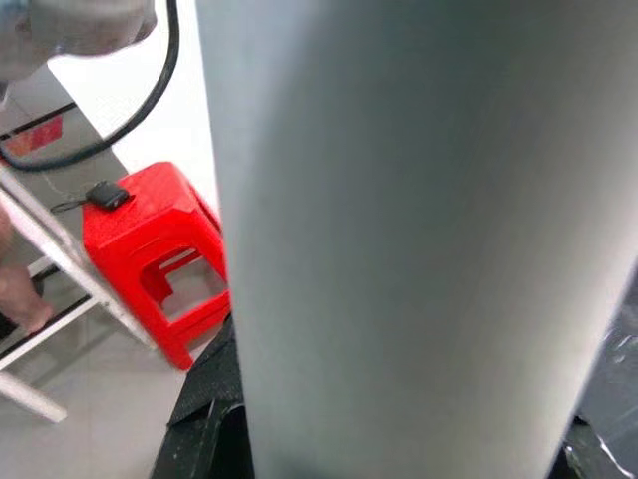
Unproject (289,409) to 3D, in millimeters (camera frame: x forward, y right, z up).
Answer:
(61, -4, -26)

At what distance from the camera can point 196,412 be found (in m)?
0.066

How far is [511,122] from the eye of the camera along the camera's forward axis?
4.4 cm

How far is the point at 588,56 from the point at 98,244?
931mm

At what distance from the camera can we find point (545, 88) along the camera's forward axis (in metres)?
0.043

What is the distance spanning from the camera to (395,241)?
48 mm

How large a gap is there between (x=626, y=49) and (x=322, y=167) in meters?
0.035

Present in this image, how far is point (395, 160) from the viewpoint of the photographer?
0.148ft

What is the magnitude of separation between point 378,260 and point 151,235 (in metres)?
0.898

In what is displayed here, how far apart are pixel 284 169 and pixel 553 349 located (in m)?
0.043

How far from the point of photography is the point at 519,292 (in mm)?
49

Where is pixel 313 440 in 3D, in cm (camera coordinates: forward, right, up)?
(6.2, 0.0, -3.1)

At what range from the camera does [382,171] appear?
0.046 m

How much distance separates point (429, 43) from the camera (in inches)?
1.65

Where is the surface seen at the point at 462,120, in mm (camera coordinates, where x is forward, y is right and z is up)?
(44, 16, 13)

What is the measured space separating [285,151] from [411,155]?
15 mm

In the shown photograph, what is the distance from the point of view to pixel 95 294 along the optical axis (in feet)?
3.263

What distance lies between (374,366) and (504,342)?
0.67 inches
